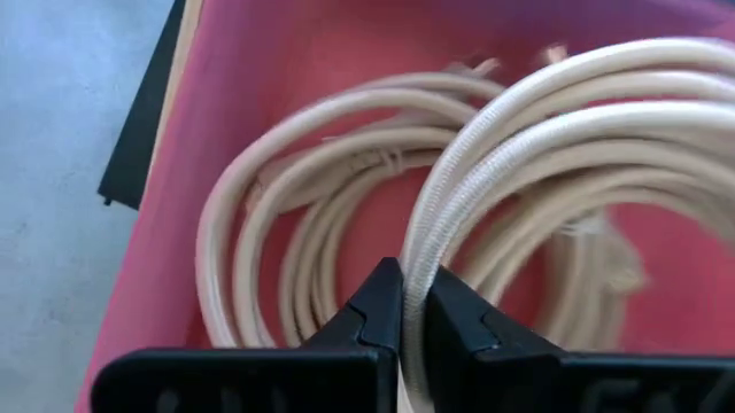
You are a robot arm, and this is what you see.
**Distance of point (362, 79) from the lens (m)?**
0.158 m from the camera.

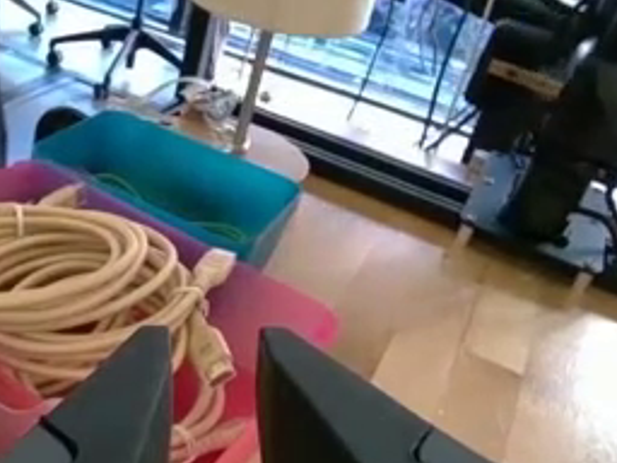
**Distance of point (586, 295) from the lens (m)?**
0.759 m from the camera.

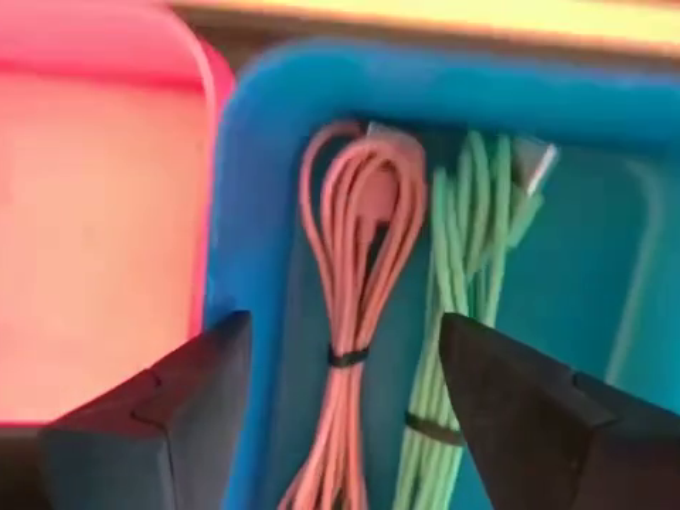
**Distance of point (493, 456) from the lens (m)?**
0.085 m from the camera.

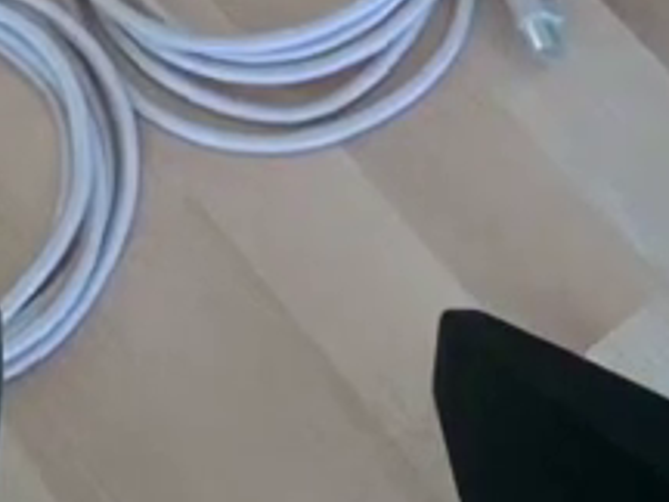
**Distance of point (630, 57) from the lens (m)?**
0.336 m from the camera.

